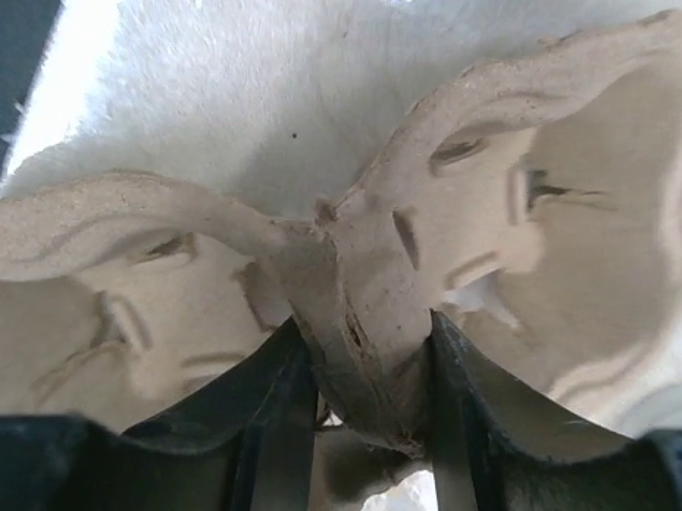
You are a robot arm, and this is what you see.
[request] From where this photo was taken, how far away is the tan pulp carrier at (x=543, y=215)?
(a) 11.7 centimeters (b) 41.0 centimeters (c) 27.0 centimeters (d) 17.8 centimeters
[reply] d
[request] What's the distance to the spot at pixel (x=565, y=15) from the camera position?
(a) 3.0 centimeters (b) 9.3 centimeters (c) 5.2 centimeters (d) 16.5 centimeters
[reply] d
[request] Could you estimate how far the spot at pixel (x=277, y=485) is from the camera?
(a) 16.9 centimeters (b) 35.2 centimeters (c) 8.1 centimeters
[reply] c
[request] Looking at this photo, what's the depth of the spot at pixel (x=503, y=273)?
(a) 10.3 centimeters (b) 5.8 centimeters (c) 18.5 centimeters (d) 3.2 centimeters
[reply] c
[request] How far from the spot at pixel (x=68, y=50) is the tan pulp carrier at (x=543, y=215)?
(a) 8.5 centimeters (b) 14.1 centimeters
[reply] b
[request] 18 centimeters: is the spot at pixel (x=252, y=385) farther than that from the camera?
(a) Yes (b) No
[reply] b
